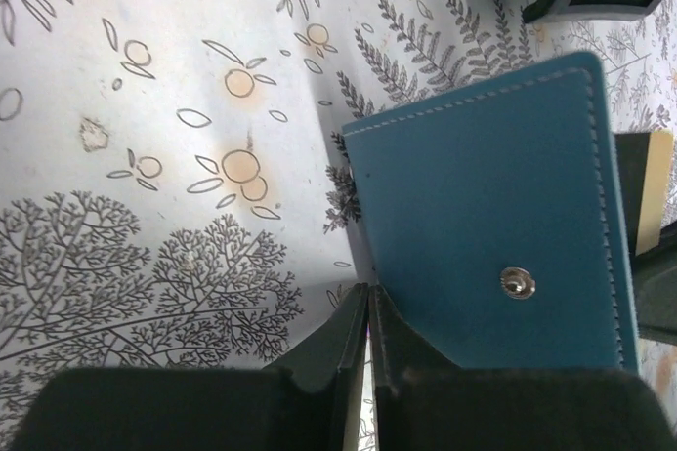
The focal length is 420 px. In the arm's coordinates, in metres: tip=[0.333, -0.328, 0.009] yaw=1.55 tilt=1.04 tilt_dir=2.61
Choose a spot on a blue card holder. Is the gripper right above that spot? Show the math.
Blue card holder: pixel (486, 161)
Going straight down, the gripper lands at: (368, 291)
Gap right in the image ≈ -0.006 m, after correcting for the viewing angle (in raw pixels, the point is right of the landing spot)
Gap up in the image ≈ 0.040 m
Image right, in the arm's axes = (cos(yaw), sin(yaw)) = (cos(1.55), sin(1.55)) = (0.021, 1.000)
Image up, in the arm's axes = (-sin(yaw), cos(yaw)) = (-1.000, 0.021)
Move = gap right * image right + gap up * image up = -0.006 * (0.021, 1.000) + 0.040 * (-1.000, 0.021) = (-0.040, -0.005) m
New position = tip + move = (0.333, -0.328) + (-0.040, -0.005) = (0.293, -0.333) m
Length of the move = sqrt((-0.040)^2 + (-0.005)^2) = 0.040 m
Lined up (within 0.02 m)? 0.040 >= 0.02, so no
